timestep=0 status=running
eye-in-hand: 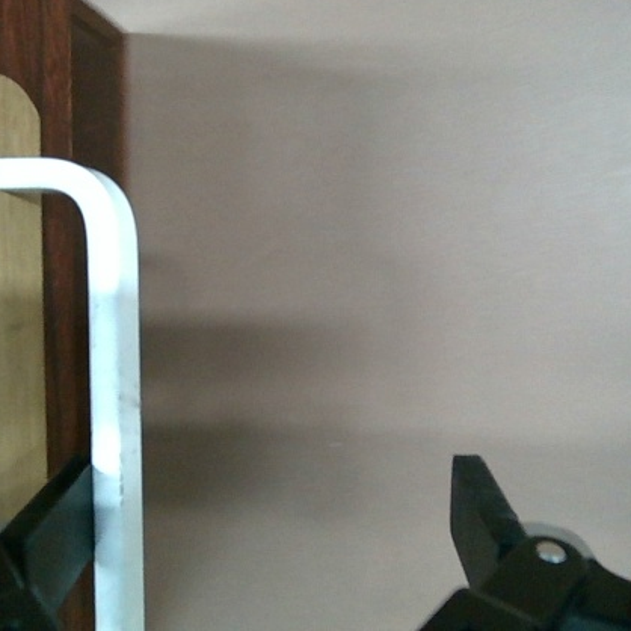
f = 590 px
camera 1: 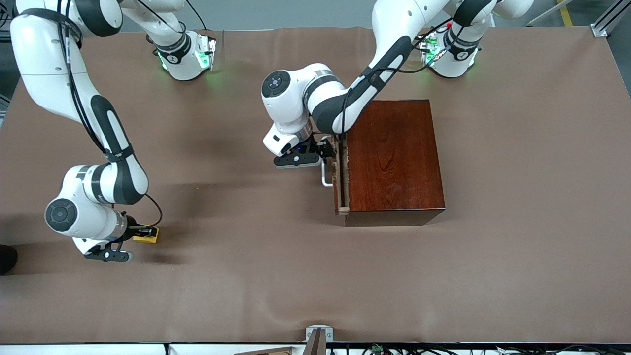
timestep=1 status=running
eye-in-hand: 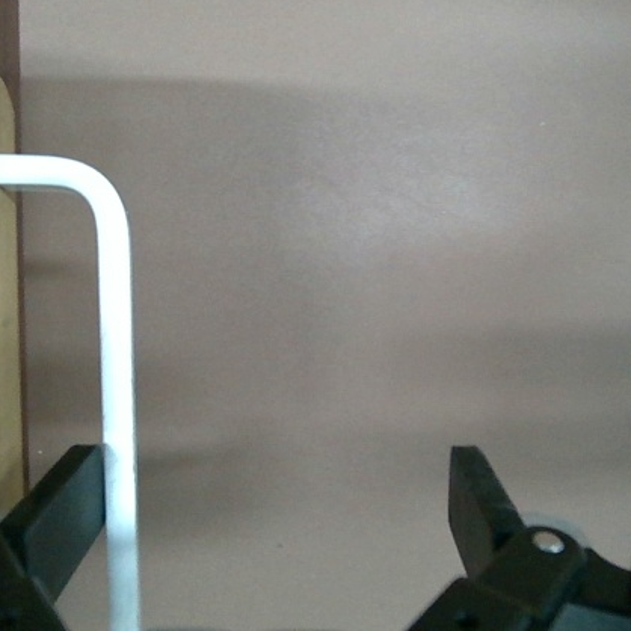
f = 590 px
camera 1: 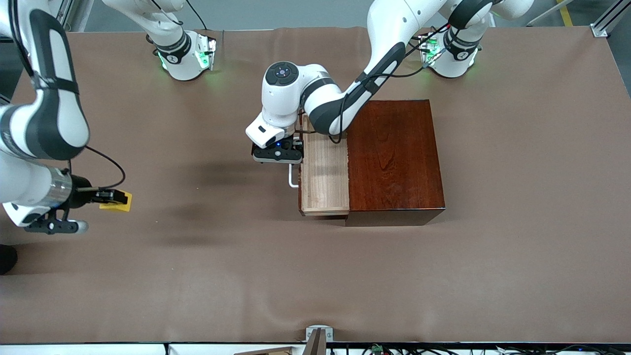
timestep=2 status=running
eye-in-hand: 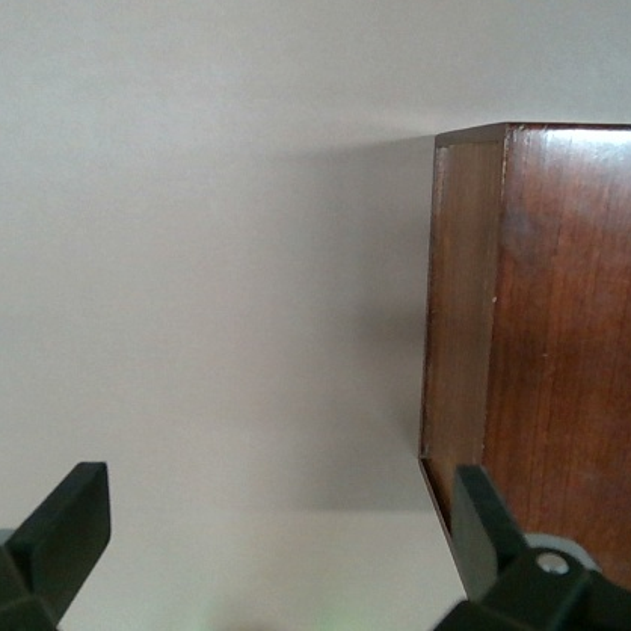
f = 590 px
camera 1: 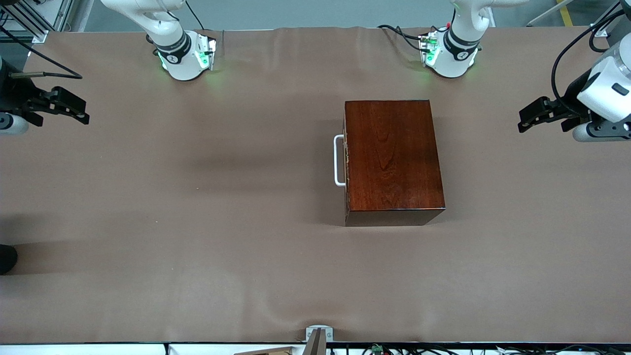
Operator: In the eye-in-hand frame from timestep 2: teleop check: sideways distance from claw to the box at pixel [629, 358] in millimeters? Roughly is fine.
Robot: 223 right
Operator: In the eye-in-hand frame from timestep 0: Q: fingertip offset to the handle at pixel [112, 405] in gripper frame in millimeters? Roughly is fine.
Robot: 37 left, 35 up, 27 back
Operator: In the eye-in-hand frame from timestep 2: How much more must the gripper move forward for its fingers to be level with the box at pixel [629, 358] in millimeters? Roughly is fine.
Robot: 232
